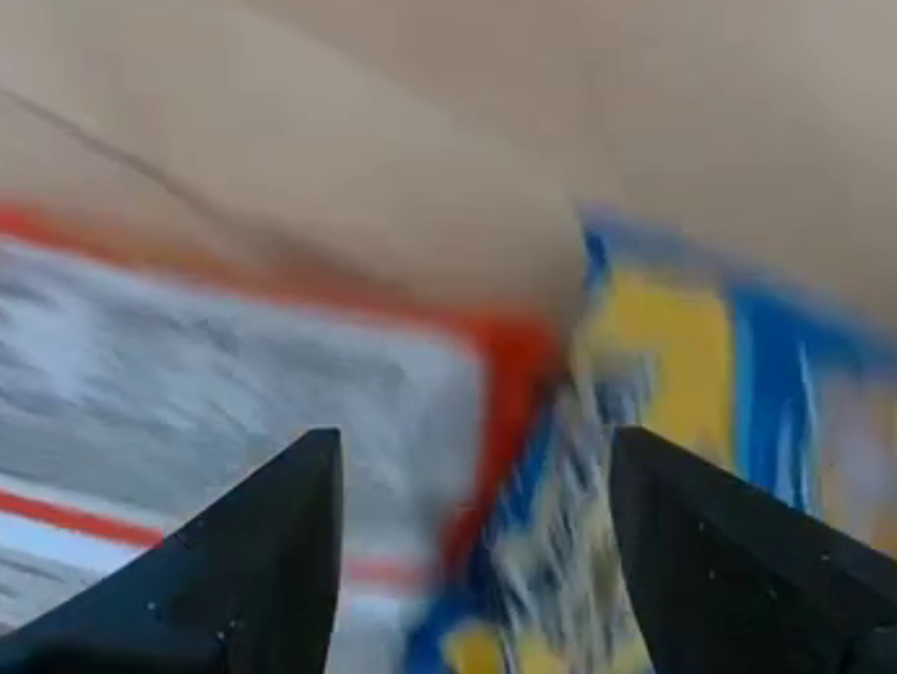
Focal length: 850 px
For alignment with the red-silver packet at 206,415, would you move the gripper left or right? My answer: left.
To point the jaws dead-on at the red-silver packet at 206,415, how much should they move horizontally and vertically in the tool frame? Move the gripper 54 millimetres to the left and 30 millimetres down.
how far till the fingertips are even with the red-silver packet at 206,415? Roughly 70 millimetres ahead of the tips.
